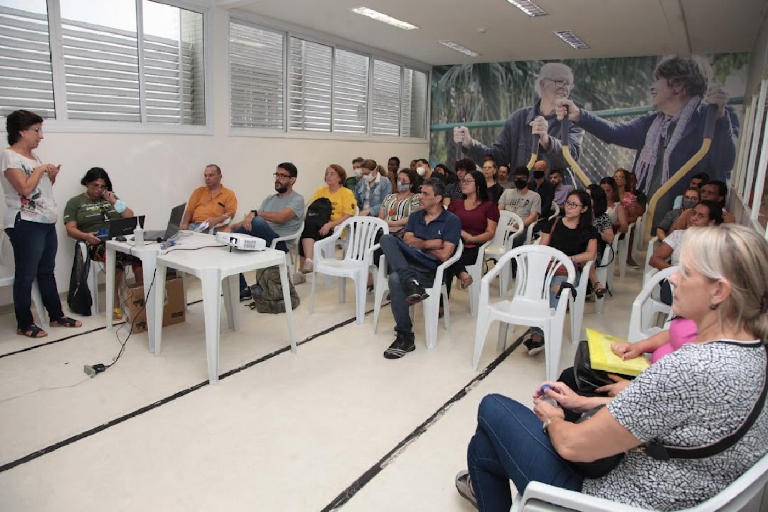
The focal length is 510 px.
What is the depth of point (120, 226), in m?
3.613
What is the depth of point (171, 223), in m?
3.631
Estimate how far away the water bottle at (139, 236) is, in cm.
339.1
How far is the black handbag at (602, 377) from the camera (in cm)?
182.4
